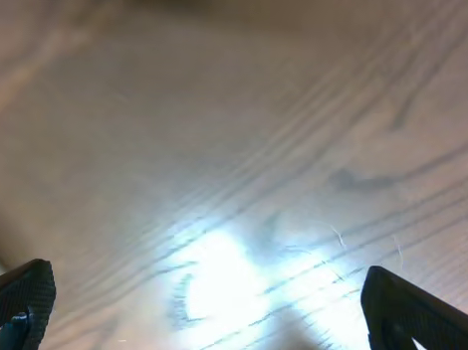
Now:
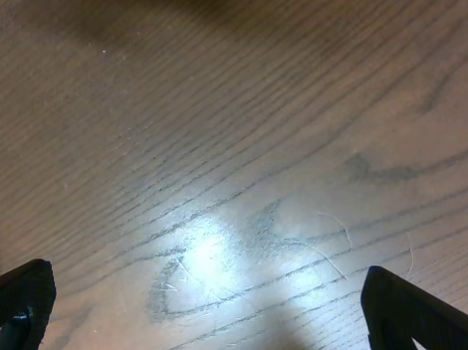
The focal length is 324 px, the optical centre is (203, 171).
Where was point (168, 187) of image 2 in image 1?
[182, 207]
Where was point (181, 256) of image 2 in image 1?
[197, 267]
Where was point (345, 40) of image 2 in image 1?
[321, 75]
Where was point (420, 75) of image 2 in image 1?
[388, 99]
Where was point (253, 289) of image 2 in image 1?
[262, 294]
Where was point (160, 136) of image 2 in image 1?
[173, 164]
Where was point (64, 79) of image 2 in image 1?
[90, 121]
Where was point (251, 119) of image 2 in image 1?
[248, 145]
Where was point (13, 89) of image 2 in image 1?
[48, 133]
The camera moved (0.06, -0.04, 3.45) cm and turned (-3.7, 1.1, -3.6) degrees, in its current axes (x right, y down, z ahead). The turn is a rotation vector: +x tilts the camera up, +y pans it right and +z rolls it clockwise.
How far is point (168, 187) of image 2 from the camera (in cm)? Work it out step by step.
In image 1: (182, 207)
Lens distortion: small
Corrected for the turn = (182, 207) rotated by (3.7, -1.1, 3.6) degrees = (174, 184)
Disparity in x = 174 − 168 = 6 px, too small to triangulate
Depth ≈ 20.9 cm
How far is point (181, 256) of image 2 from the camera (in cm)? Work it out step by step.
In image 1: (197, 267)
Lens distortion: small
Corrected for the turn = (197, 267) rotated by (3.7, -1.1, 3.6) degrees = (186, 244)
Disparity in y = 244 − 256 = -12 px
Pixels from centre = 244 − 171 = 73 px
Depth = (focal length × move down − pixels from centre × move ahead) / disparity = (324 × (-0.04) − 73 × 3.45) / (-12) = (-12.96 − 251.85) / (-12) = -264.81 / (-12) = 22.1 cm
